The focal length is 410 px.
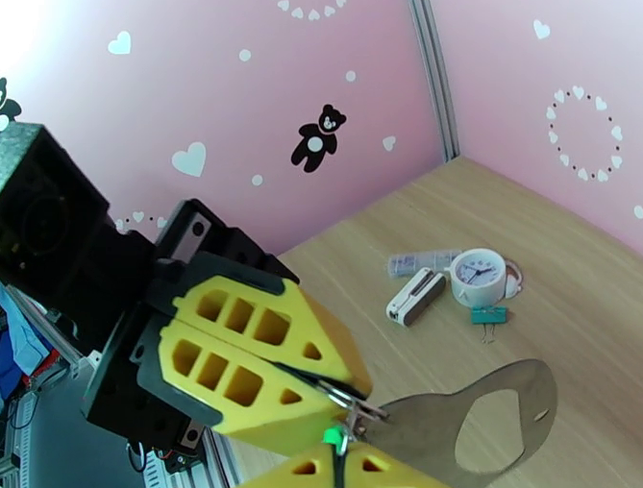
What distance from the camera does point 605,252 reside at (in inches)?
21.56

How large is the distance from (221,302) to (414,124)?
2.852 feet

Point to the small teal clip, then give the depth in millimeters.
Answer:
(487, 314), 534 millimeters

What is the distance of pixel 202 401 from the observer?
11.0 centimetres

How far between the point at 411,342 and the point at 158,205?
53.2 centimetres

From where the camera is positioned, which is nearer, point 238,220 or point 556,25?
point 556,25

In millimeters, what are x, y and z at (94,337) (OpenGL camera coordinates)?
(-91, -36, -139)

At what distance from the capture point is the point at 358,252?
0.752 m

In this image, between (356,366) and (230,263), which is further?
(230,263)

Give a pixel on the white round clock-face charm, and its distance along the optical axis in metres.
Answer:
(477,276), 0.571 metres

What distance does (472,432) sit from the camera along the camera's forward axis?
0.420 meters

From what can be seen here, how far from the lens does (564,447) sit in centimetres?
35.6

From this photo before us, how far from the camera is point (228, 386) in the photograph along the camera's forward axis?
0.111 metres

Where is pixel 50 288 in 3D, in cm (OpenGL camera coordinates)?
(-8.4, -1.3, -10.2)

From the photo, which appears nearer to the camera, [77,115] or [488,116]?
[77,115]

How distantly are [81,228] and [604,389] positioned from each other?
0.546 m

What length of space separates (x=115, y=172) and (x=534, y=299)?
29.65 inches

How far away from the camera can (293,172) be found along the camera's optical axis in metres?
0.837

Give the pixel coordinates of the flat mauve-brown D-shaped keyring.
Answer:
(417, 434)

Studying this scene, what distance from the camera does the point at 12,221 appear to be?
0.280 feet
